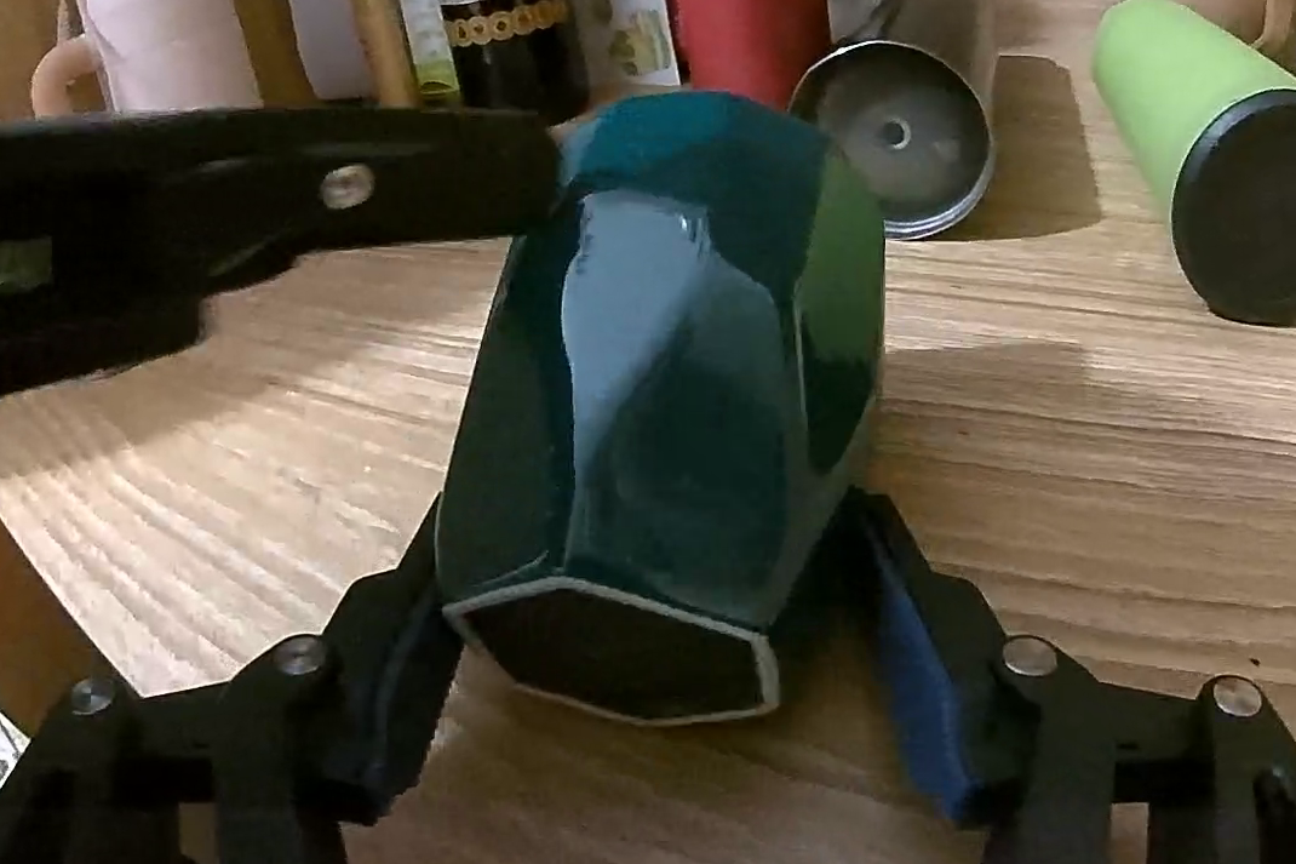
Input: From the camera's view, does the green tumbler sit to the right or to the left of the teal faceted cup?
Output: right
Input: Looking at the gripper camera image, is the teal faceted cup wider than 3.9 centimetres? Answer yes or no.
Output: yes
Input: Is the teal faceted cup a place that the green tumbler reaches by moving closer to the camera or farther from the camera?
Output: closer
